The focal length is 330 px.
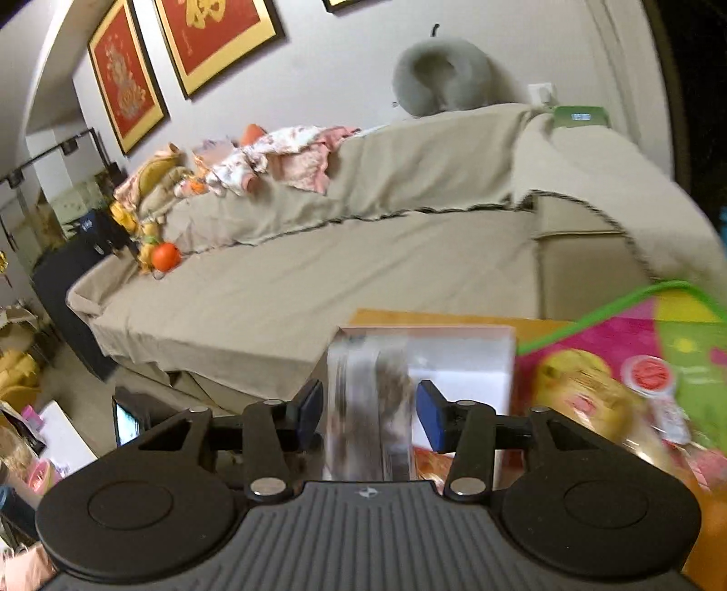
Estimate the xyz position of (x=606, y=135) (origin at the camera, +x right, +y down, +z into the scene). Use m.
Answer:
(0.520, -0.370, 0.531)

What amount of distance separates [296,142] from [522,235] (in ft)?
2.584

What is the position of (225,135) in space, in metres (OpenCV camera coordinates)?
(-0.684, -0.819, 1.377)

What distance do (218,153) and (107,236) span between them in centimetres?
101.3

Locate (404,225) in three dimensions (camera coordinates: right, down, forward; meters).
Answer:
(0.101, -0.220, 0.904)

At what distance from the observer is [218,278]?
1084 mm

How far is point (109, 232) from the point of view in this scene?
162.9 centimetres

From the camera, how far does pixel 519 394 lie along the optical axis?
1.014ft

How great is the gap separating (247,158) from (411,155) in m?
0.646

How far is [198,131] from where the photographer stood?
55.83 inches

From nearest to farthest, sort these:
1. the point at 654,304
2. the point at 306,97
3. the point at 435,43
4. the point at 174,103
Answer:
the point at 654,304 → the point at 435,43 → the point at 306,97 → the point at 174,103

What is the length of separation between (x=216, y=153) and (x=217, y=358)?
1036 millimetres

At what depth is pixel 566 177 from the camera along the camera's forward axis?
0.385m

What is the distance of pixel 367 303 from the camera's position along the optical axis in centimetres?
67.0

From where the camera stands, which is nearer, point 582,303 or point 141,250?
point 582,303

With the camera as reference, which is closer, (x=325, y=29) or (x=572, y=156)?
(x=572, y=156)

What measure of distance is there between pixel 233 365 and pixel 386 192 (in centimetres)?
67.2

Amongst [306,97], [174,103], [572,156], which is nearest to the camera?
[572,156]

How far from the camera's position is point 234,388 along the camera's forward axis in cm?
87.8

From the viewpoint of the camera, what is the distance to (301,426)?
0.096m

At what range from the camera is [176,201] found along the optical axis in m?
1.521

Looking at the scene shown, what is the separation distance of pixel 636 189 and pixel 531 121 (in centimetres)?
50.7

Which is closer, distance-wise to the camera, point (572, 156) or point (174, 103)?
point (572, 156)
